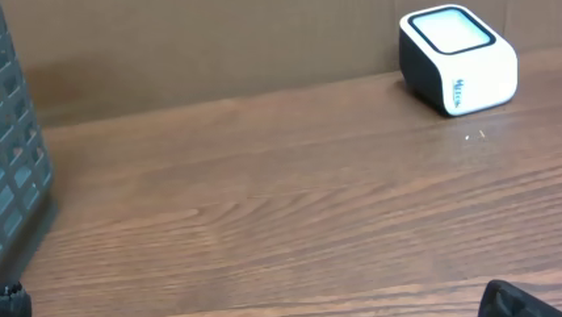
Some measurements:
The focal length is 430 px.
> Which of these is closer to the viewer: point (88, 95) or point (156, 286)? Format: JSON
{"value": "point (156, 286)"}
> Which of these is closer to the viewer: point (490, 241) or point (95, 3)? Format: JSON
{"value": "point (490, 241)"}
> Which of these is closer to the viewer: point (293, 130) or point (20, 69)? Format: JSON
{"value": "point (20, 69)"}
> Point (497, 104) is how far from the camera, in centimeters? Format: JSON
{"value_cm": 49.2}
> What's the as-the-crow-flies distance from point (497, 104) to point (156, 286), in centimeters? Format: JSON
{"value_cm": 40.7}
